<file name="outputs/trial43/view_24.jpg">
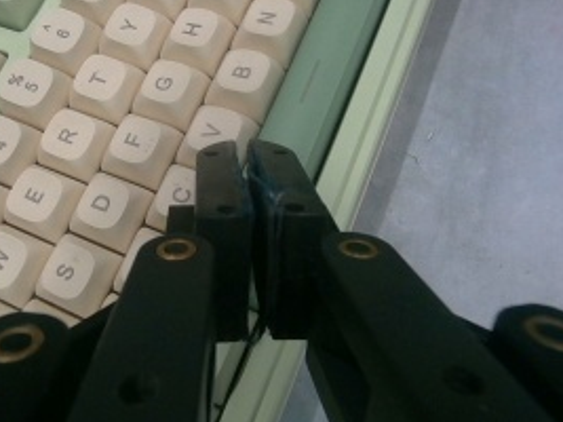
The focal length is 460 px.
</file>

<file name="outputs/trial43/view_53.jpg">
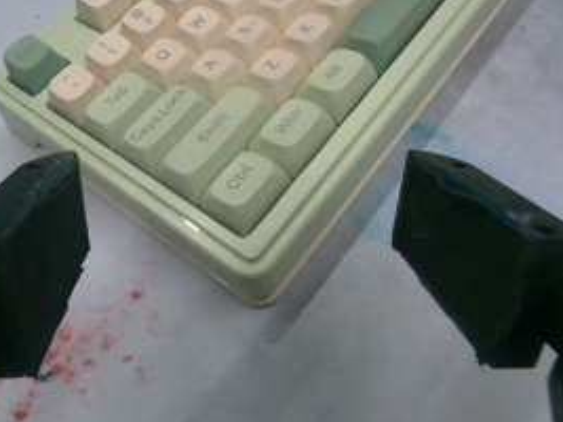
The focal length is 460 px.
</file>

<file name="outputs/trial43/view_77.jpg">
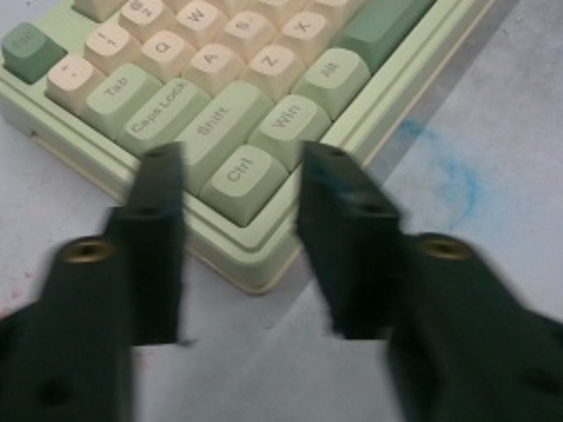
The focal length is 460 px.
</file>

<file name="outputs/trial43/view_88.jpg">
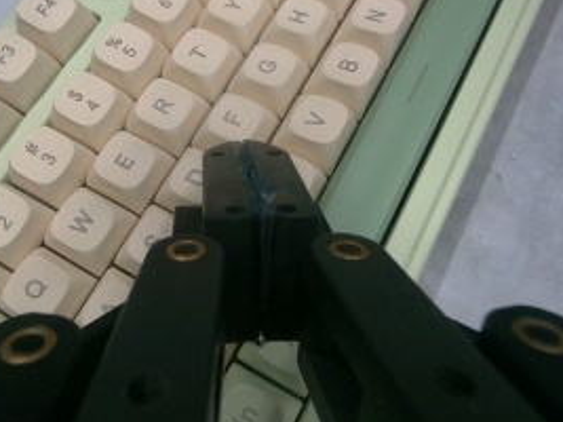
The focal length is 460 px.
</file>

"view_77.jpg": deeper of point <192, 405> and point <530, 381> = point <192, 405>
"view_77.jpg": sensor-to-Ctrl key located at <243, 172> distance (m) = 0.13
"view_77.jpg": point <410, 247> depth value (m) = 0.08
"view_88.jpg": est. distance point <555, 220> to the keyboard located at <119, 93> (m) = 0.13
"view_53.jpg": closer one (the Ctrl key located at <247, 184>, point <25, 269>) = point <25, 269>
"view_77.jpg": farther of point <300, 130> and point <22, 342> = point <300, 130>
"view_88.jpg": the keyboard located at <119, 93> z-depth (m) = 0.12
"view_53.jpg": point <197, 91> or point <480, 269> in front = point <480, 269>
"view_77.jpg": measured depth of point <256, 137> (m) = 0.14
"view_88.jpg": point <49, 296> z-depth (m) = 0.10
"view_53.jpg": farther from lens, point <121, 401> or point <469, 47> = point <469, 47>
